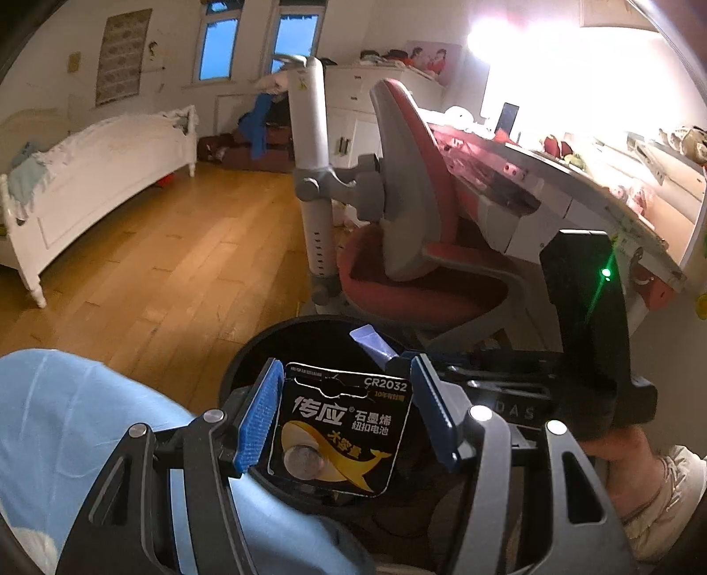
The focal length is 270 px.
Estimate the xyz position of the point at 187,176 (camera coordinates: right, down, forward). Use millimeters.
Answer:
(-1501, -1112, 2059)

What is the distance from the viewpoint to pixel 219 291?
103.7 centimetres

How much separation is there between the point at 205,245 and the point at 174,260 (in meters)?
0.190

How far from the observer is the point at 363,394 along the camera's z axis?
4.68 inches

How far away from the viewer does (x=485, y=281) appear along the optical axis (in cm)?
52.3

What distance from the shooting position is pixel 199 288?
1.031 meters

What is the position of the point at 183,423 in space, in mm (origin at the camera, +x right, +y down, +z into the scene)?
(-107, 84, 140)

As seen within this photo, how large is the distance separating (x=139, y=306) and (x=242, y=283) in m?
0.469

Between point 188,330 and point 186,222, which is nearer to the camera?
point 188,330

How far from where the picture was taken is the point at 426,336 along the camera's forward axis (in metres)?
0.568

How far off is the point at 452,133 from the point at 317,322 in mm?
377

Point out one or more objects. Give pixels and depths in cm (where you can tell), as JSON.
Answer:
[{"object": "light blue cloth", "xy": [66, 442]}, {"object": "white-framed bed", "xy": [111, 164]}, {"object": "wood plank floor", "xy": [177, 266], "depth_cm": 110.9}, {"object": "red-and-grey desk chair", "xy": [411, 230], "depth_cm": 46.6}]

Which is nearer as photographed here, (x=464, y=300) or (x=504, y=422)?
(x=504, y=422)

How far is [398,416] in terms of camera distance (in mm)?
111

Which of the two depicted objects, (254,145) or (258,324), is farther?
(254,145)

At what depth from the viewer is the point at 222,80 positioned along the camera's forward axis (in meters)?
2.233

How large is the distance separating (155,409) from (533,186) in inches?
15.32

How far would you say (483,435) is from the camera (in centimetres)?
6.4
